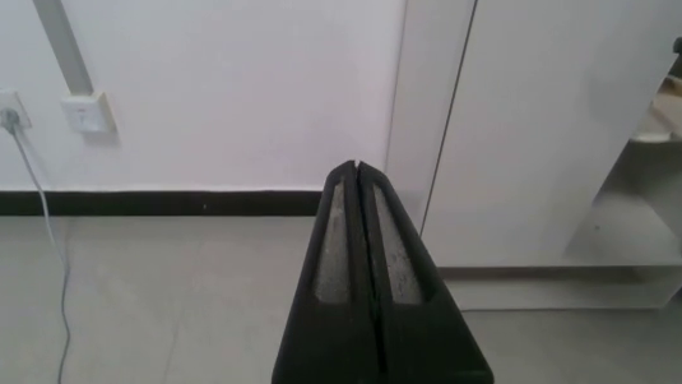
### Need depth of point (84,133) from the camera. Round it.
75 cm

### Need depth of point (92,230) from the camera. Round it.
84 cm

### Need depth of point (371,17) from the camera. Round it.
66 cm

### Need depth of point (38,162) from the camera. Round it.
78 cm

### Need depth of point (82,175) from the camera. Round it.
80 cm

### Need depth of point (565,89) from the camera. Round it.
48 cm

### Is point (408,169) less than 200 cm away from where the picture was taken? Write 1 for yes and 0 for no.
1

### Between point (82,175) and point (565,89), how far is it? Round it.
84 cm

